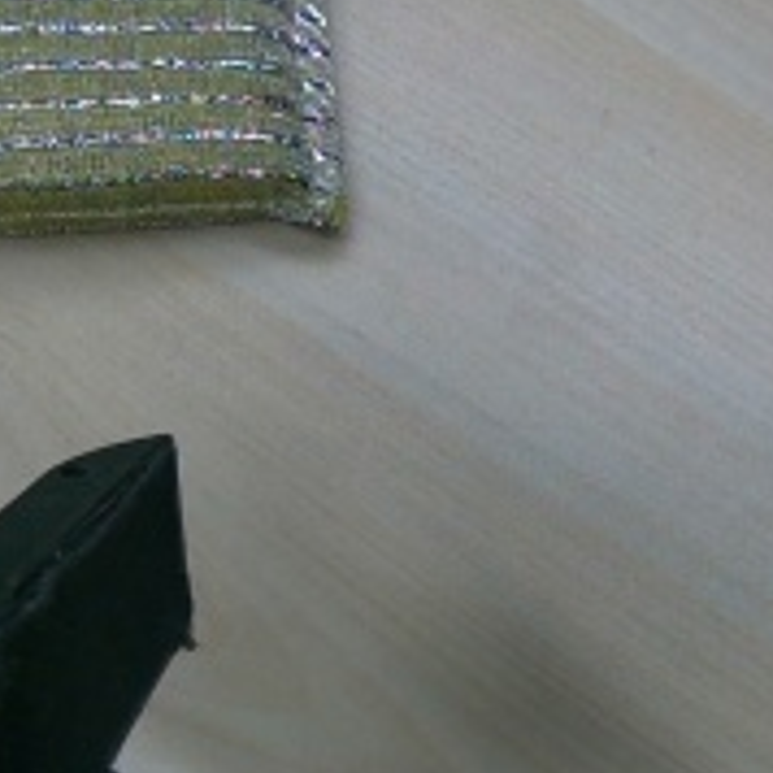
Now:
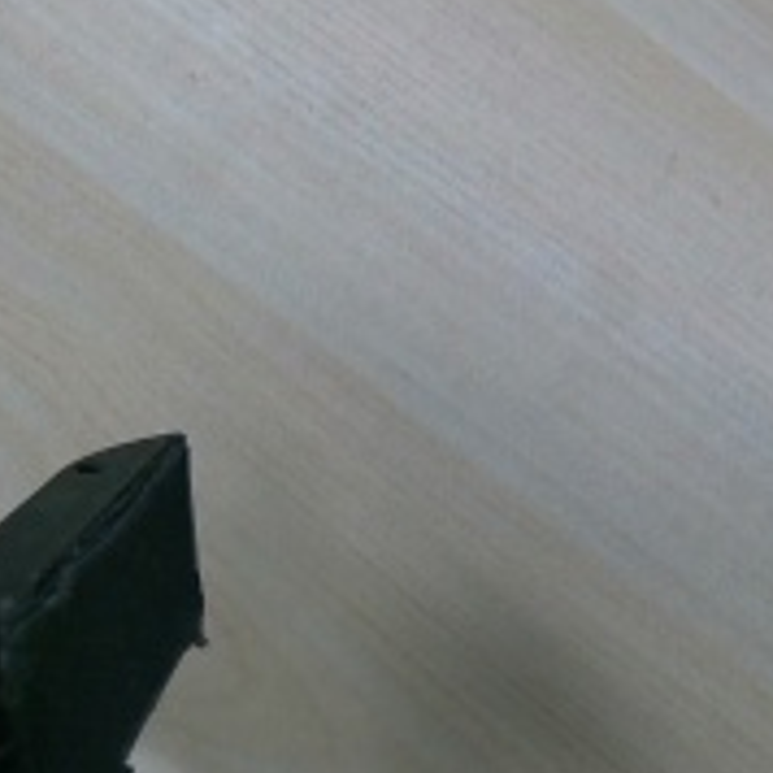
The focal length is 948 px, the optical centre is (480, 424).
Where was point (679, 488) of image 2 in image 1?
[629, 426]
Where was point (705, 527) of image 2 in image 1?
[656, 462]
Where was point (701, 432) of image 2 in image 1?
[647, 371]
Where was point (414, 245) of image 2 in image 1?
[359, 209]
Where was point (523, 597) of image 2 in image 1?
[481, 537]
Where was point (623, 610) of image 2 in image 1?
[579, 545]
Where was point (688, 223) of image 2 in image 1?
[624, 173]
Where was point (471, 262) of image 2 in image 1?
[414, 223]
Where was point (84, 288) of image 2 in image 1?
[44, 268]
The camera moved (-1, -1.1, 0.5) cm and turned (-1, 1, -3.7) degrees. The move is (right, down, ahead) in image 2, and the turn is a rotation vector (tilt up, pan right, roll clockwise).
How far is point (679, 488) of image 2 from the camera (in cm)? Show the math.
Match in image 1: (629, 426)
Lens distortion: small
With the camera's turn undone = (629, 426) rotated by (1, -1, 3.7) degrees = (612, 419)
Disparity in y = 419 − 488 = -69 px
Pixels from centre = 419 − 424 = -5 px
Depth = (focal length × move down − pixels from centre × move ahead) / disparity = (948 × (-1.1) − (-5) × 0.5) / (-69) = (-1042.8 − (-2.5)) / (-69) = -1040.3 / (-69) = 15.1 cm
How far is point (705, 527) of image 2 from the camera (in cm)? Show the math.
Match in image 1: (656, 462)
Lens distortion: small
With the camera's turn undone = (656, 462) rotated by (1, -1, 3.7) degrees = (637, 456)
Disparity in y = 456 − 527 = -71 px
Pixels from centre = 456 − 424 = 32 px
Depth = (focal length × move down − pixels from centre × move ahead) / disparity = (948 × (-1.1) − 32 × 0.5) / (-71) = (-1042.8 − 16) / (-71) = -1058.8 / (-71) = 14.9 cm
